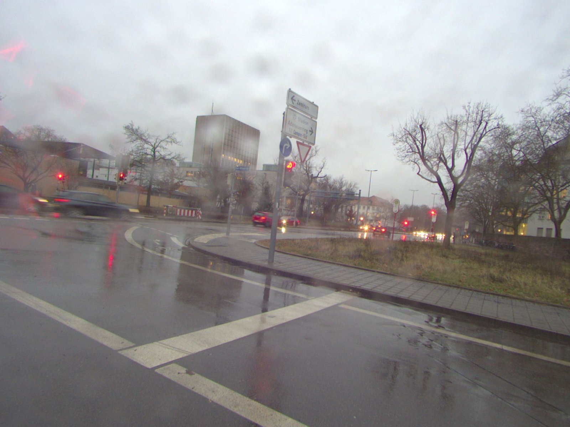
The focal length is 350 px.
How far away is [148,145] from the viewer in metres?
56.0

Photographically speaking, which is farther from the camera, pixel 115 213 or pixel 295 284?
pixel 115 213

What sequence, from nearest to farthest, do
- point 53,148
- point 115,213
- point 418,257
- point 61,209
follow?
point 418,257 → point 61,209 → point 115,213 → point 53,148

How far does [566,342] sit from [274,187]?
8.11 m

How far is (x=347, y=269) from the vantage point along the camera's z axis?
1120 centimetres

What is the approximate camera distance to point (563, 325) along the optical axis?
23.5ft

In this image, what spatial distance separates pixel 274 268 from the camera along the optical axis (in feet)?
33.9

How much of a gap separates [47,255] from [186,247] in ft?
17.7

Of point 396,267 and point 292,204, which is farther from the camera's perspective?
point 292,204

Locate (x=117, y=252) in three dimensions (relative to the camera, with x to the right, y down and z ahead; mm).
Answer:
(-4773, 1083, 10001)

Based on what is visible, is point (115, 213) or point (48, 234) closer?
point (48, 234)

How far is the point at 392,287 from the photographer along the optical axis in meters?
9.05

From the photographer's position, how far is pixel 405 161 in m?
25.9

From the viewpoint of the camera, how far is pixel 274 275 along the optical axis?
31.9 ft

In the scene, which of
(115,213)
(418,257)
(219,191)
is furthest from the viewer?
(219,191)

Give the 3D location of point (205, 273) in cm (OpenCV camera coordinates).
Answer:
(-194, 141, 857)

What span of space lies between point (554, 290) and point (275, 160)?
30.2 ft

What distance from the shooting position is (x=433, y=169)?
83.2 ft

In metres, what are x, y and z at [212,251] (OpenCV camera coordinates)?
(-2.55, 1.29, 12.28)

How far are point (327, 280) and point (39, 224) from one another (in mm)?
11780

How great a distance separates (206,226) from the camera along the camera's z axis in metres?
31.7

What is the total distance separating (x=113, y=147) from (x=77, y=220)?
123ft

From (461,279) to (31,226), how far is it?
15.1m
